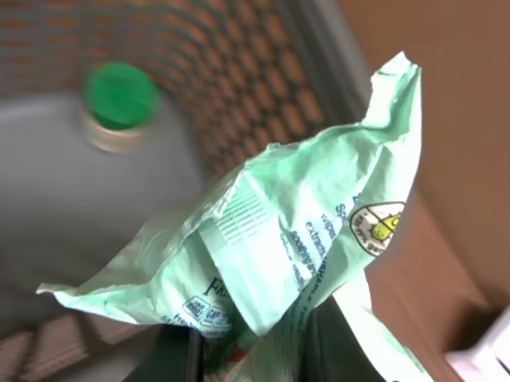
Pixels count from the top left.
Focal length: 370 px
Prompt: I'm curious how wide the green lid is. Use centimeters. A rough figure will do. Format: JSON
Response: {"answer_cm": 7}

